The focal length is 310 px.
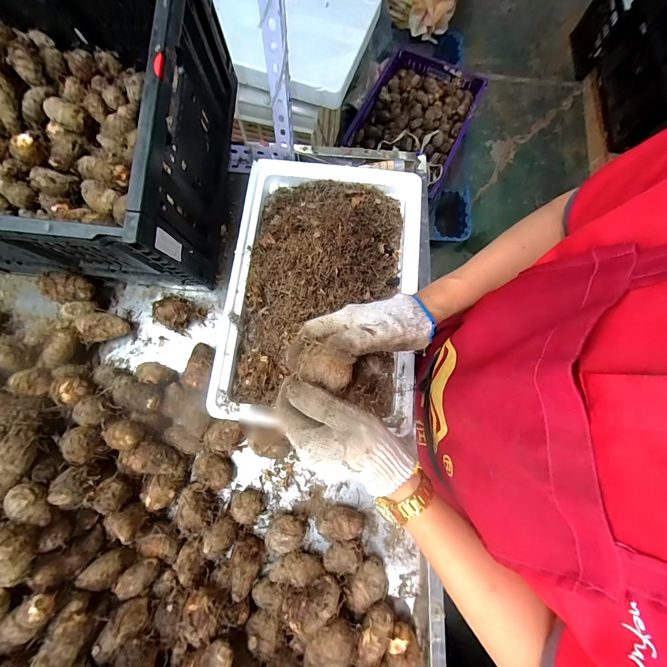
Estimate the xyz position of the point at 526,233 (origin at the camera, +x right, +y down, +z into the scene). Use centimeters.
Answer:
(20.9, -10.9, 33.8)

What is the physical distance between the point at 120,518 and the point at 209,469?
4.44 inches

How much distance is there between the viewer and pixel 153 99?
0.335 metres

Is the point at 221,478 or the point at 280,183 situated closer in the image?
the point at 221,478

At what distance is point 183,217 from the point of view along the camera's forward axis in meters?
0.435

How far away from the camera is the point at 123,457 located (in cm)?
42.2

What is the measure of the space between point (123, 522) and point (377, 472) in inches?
13.38

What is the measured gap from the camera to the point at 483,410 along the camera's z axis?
25.0 centimetres

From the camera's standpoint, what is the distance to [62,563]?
0.365 meters

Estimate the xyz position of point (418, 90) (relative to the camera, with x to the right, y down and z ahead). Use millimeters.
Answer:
(322, -916, 1179)

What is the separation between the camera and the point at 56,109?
47.1cm

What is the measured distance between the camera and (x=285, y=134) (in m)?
0.532

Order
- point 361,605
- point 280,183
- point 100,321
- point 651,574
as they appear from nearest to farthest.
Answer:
point 651,574 → point 361,605 → point 100,321 → point 280,183

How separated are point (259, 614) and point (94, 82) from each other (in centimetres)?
82.7

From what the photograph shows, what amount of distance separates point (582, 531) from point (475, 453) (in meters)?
0.089

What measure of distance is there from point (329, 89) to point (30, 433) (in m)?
0.793

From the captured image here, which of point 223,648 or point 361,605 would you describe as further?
point 361,605

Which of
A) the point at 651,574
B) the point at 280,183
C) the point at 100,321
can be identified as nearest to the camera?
the point at 651,574

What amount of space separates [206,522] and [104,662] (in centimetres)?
15.5

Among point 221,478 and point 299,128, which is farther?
point 299,128

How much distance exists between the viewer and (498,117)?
148.8cm

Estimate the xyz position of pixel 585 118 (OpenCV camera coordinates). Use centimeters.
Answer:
(119.3, -101.6, 147.6)

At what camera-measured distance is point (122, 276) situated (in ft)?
1.612
